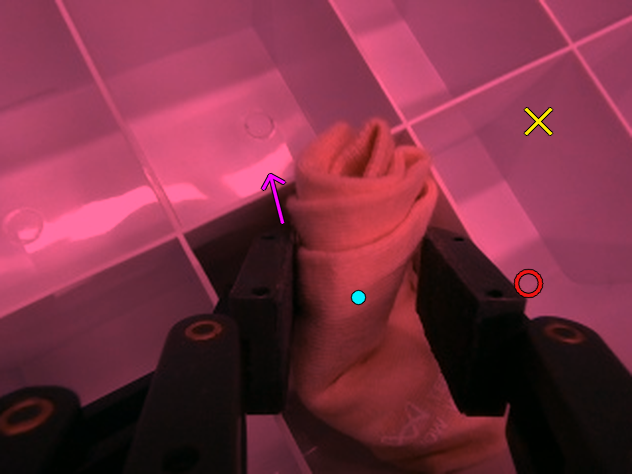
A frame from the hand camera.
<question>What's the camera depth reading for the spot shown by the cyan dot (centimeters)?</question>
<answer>approx. 8.5 cm</answer>
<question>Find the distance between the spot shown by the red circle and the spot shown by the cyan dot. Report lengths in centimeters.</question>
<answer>approx. 10.8 cm</answer>
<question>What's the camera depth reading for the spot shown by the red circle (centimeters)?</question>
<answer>approx. 16.4 cm</answer>
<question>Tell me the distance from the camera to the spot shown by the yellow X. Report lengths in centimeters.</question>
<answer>approx. 14.6 cm</answer>
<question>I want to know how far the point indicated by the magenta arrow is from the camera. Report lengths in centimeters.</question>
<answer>approx. 15.5 cm</answer>
